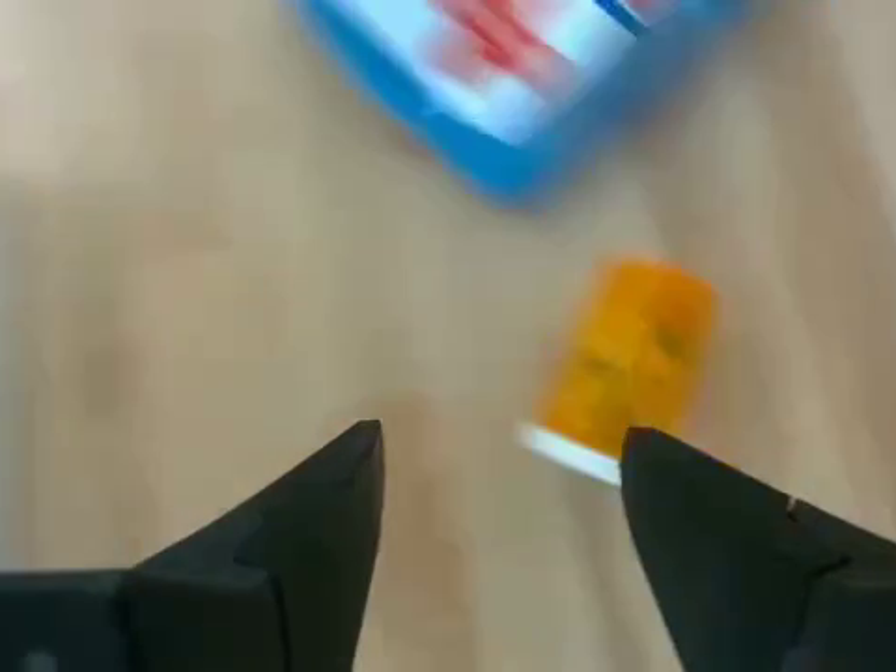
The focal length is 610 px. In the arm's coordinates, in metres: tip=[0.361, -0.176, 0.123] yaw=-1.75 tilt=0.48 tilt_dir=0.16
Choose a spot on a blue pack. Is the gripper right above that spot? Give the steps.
Blue pack: pixel (510, 77)
Where the gripper would land: (532, 425)
Error right in the image ≈ -0.004 m
Error up in the image ≈ 0.121 m
Image right, in the arm's axes = (cos(yaw), sin(yaw)) = (cos(-1.75), sin(-1.75)) = (-0.178, -0.984)
Image up, in the arm's axes = (-sin(yaw), cos(yaw)) = (0.984, -0.178)
Move = error right × image right + error up × image up = -0.004 × (-0.178, -0.984) + 0.121 × (0.984, -0.178) = (0.120, -0.018) m
Goal = tip + move = (0.361, -0.176) + (0.120, -0.018) = (0.481, -0.194) m
Length of the move = √(0.120² + (-0.018)²) = 0.121 m
Lined up (within 0.02 m)? 0.121 ≥ 0.02, so no
